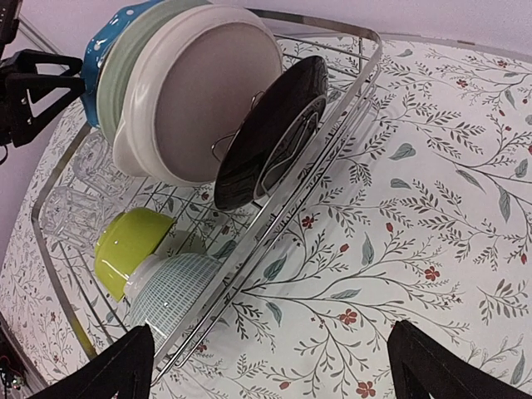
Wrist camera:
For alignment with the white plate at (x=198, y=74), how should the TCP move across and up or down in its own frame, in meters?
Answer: Left by 0.054 meters; up by 0.088 meters.
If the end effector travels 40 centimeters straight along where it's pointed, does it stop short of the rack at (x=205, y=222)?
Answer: No.
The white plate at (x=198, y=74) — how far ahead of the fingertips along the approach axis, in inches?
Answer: 6.4 inches.
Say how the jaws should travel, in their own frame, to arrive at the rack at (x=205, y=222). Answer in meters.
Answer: Left by 0.074 meters; down by 0.083 meters; forward by 0.231 meters.
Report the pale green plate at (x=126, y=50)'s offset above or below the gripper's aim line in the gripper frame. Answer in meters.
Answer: Up by 0.116 meters.
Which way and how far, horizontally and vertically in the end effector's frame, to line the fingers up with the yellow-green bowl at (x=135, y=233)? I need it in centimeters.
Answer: Left by 12.4 centimeters; down by 4.7 centimeters.
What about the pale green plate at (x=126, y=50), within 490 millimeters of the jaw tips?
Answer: Yes.
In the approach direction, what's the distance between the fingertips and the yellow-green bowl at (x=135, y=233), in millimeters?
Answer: 147 millimeters.
